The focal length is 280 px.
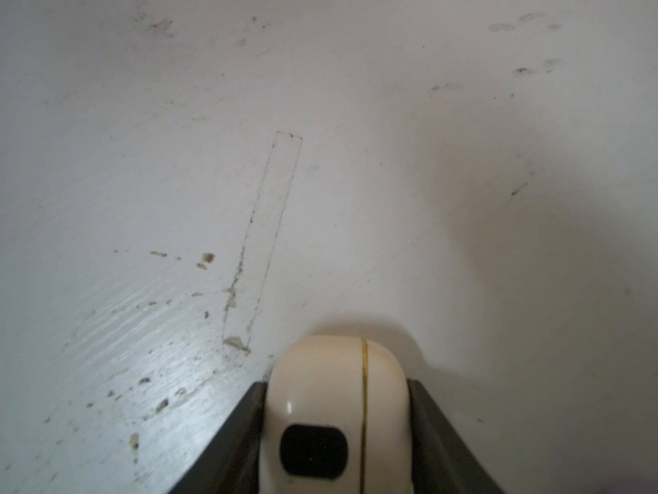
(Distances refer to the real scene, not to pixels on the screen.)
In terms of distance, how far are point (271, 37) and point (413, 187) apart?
9.5cm

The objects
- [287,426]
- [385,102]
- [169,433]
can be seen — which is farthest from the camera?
[385,102]

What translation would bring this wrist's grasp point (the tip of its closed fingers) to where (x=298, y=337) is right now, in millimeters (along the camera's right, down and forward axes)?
(-12, -16, 9)

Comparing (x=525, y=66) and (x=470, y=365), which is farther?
(x=525, y=66)

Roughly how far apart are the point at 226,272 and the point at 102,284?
4.7cm

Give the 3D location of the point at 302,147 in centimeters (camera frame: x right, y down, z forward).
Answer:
(-1.1, -4.0, 11.9)

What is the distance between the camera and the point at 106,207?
0.375 feet

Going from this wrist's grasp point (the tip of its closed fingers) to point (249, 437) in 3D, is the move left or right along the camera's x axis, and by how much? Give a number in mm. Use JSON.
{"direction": "left", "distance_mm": 22}

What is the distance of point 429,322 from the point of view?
10.6 centimetres

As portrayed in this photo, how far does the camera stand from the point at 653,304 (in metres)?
0.106

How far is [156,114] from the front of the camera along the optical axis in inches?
4.81

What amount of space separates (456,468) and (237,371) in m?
0.074

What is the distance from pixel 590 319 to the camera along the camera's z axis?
0.105 m

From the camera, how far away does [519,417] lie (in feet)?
0.325

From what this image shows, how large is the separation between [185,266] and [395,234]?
84 millimetres

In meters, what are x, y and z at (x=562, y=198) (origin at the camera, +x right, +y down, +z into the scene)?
(0.099, -0.019, 0.114)

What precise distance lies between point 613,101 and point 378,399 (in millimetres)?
163

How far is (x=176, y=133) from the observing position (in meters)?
0.120

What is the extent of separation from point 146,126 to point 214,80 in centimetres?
3.5

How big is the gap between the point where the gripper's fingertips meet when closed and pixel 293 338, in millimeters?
23

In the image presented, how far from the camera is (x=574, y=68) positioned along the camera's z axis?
0.126 meters

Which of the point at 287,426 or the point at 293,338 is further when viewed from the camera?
the point at 293,338

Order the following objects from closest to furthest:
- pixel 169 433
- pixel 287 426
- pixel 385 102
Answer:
pixel 287 426
pixel 169 433
pixel 385 102

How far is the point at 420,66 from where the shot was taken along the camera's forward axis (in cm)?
12.7

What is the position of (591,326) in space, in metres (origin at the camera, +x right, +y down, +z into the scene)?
(0.101, 0.029, 0.105)

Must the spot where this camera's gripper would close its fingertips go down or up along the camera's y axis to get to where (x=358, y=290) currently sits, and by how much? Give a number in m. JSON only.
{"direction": "up", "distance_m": 0.032}
